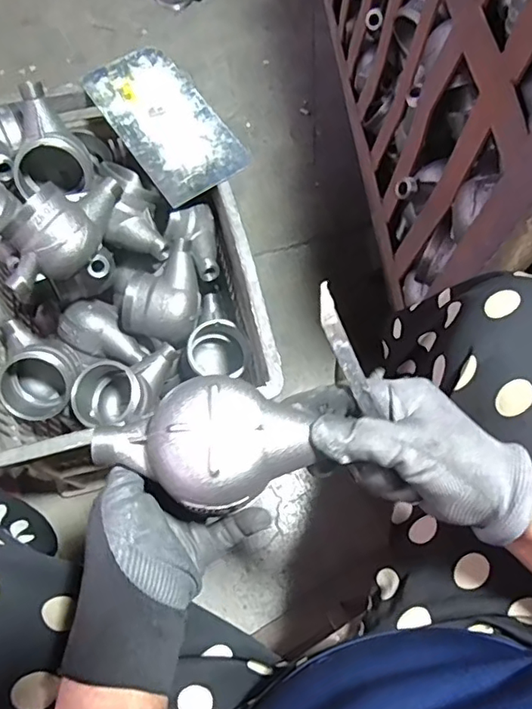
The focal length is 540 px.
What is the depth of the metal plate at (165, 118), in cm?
71.7
